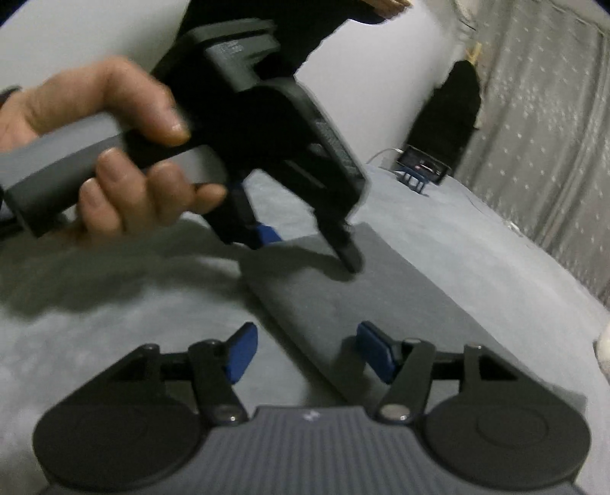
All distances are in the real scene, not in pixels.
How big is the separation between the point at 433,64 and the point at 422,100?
34.3cm

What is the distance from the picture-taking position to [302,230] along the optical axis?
0.281 metres

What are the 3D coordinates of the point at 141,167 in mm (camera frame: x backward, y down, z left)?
(-102, -41, 74)

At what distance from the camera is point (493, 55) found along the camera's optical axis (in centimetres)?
154.7

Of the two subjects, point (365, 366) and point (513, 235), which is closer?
point (365, 366)

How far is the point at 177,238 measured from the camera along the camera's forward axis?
0.199 m

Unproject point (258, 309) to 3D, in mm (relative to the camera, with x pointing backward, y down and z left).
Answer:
(-172, 29, 33)

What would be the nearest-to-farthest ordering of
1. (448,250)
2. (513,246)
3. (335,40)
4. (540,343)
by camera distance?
(540,343), (448,250), (513,246), (335,40)

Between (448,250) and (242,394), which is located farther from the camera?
(448,250)

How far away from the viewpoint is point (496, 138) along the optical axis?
69.58 inches

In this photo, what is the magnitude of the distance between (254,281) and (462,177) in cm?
240.2

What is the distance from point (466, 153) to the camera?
78.00 inches

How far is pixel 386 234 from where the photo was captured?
0.360 m

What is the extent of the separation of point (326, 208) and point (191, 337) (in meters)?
0.099

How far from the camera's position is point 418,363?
0.080 metres

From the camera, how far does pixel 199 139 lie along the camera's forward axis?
0.125 m

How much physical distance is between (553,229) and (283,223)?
2.330m
